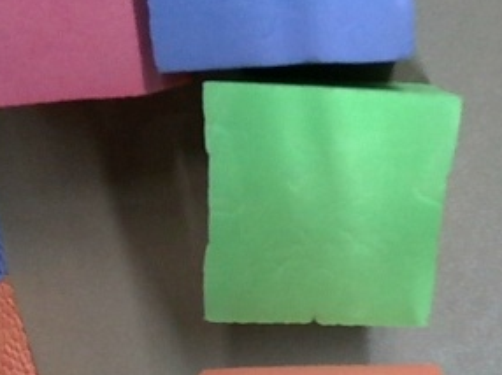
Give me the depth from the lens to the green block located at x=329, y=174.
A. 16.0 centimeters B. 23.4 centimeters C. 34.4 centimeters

A

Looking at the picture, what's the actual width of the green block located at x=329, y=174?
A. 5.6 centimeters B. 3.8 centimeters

A

